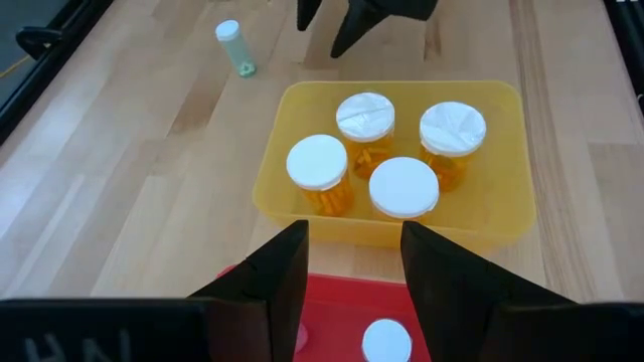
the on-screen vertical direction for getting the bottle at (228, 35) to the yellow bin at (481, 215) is down
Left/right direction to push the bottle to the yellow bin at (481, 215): right.
